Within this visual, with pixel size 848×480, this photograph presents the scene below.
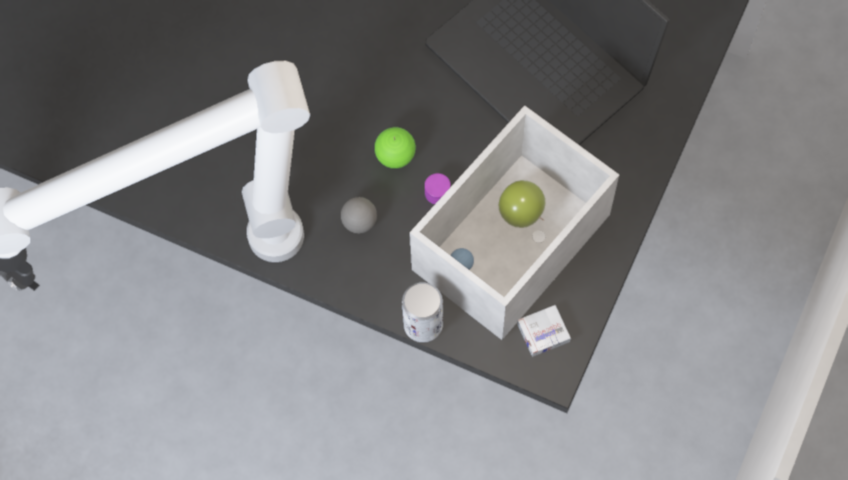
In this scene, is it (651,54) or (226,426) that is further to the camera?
(226,426)

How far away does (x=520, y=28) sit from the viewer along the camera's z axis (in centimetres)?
303.7

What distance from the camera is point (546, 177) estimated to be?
293.5cm

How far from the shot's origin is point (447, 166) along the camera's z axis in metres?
2.949

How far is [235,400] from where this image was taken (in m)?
3.588

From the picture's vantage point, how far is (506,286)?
2860 mm

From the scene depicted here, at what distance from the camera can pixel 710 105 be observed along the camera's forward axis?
3.837 meters

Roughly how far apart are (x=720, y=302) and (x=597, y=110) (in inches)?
33.41

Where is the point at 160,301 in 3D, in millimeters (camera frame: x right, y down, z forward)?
(-583, 136, 3675)

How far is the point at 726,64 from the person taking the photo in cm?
387.6

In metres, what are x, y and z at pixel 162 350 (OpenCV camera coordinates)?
(-0.572, 0.242, 3.632)

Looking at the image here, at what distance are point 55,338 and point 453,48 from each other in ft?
3.949

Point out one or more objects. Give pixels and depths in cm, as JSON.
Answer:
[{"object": "can", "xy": [422, 312], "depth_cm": 271.8}, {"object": "cylinder", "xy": [436, 187], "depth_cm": 289.7}]

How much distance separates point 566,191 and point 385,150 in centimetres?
32.7

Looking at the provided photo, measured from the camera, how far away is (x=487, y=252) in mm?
2884

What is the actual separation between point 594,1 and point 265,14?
1.996 feet

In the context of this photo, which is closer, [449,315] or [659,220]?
[449,315]

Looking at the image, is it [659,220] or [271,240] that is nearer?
[271,240]
